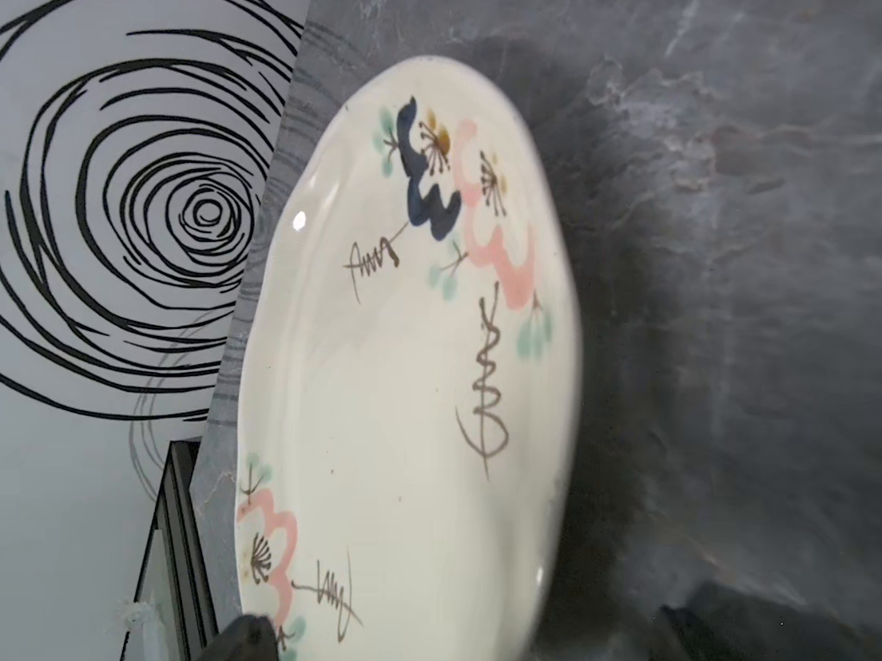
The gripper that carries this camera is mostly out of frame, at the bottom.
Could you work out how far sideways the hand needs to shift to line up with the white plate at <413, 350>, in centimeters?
left by 1.7 cm
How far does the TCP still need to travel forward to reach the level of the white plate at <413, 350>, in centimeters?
8.4 cm
